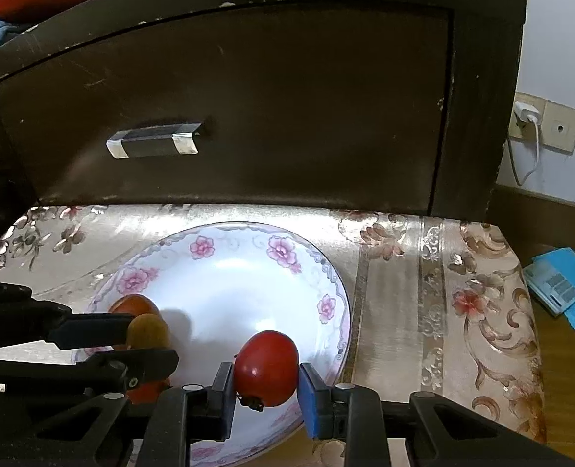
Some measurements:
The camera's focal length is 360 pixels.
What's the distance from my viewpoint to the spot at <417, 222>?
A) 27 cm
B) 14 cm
A) 27 cm
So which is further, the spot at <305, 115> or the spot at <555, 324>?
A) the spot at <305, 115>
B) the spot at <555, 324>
B) the spot at <555, 324>
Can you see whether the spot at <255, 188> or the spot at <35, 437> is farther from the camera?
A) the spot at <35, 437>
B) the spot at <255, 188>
B) the spot at <255, 188>
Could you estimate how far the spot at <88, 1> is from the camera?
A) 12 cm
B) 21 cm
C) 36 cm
B) 21 cm
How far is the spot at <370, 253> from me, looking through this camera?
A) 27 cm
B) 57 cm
A) 27 cm
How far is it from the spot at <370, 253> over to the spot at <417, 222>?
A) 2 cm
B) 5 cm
B) 5 cm
